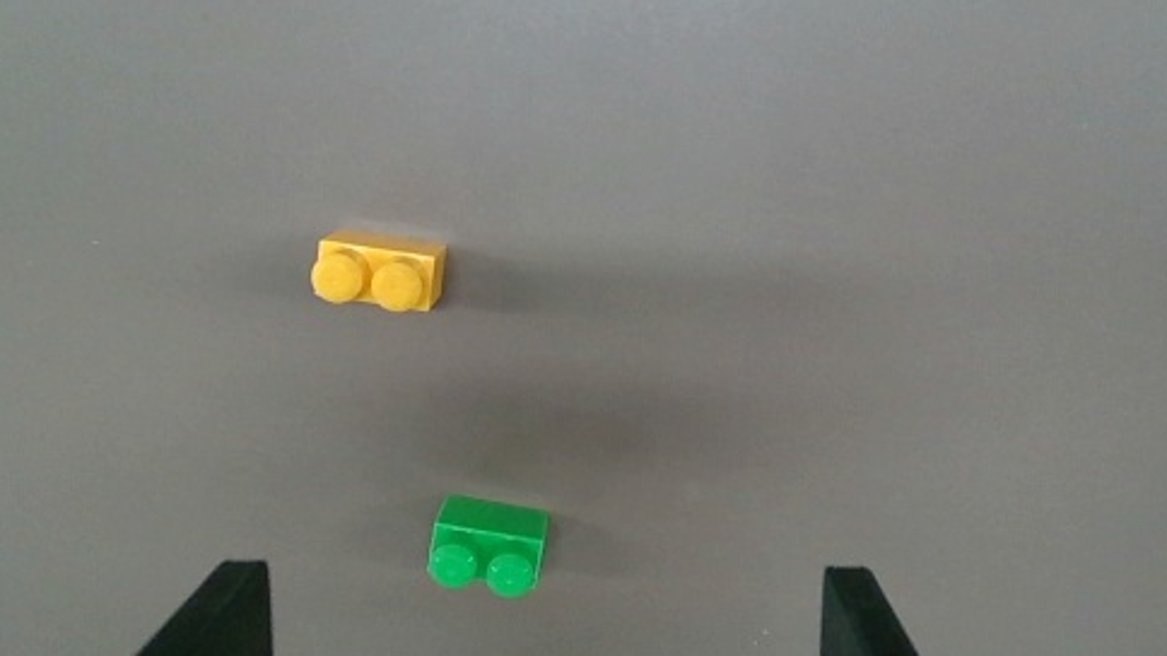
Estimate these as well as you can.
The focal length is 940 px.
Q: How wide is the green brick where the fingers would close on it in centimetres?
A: Looks like 6.2 centimetres.
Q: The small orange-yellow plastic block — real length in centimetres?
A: About 6.6 centimetres.
